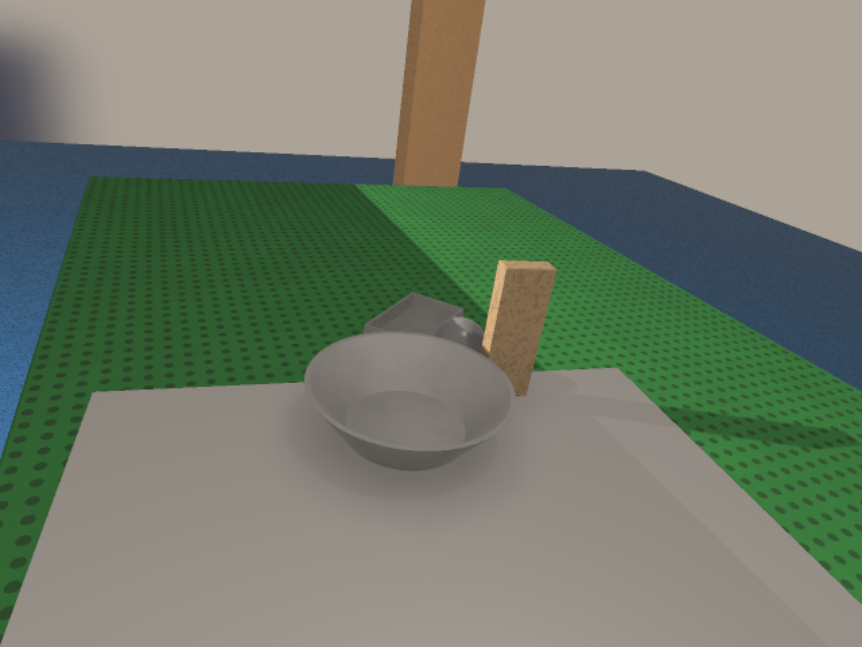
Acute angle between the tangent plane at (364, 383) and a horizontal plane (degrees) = 54
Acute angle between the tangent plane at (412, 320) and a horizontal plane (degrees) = 0
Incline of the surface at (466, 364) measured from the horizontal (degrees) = 56
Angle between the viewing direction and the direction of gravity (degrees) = 63
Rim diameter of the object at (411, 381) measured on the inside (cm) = 12.5
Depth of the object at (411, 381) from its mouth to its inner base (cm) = 3.3
